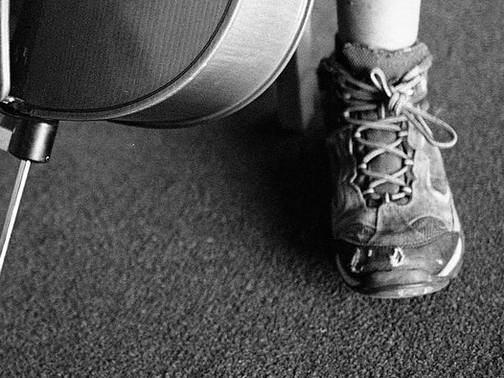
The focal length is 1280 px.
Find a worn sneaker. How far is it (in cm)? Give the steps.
Position in the image: (388, 176)
Edge pixels: (371, 50), (407, 295)
Apparent span = √((407 − 371)² + (295 − 50)²) = 248 px
True span ≈ 21.1 cm
Distance = focal length × true span / apparent span = 1280 × 21.1 / 248 = 108.9 cm
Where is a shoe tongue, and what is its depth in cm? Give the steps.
Position in the image: (393, 74)
Edge pixels: (381, 51), (385, 194)
Apparent span = √((385 − 381)² + (194 − 51)²) = 143 px
True span ≈ 12.2 cm
Distance = focal length × true span / apparent span = 1280 × 12.2 / 143 = 109.2 cm
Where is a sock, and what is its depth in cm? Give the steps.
Position in the image: (380, 59)
Edge pixels: (337, 58), (430, 60)
Apparent span = √((430 − 337)² + (60 − 58)²) = 93 px
True span ≈ 8.0 cm
Distance = focal length × true span / apparent span = 1280 × 8.0 / 93 = 110.1 cm
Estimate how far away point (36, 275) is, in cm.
111.4
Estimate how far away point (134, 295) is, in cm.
109.1
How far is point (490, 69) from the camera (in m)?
1.28
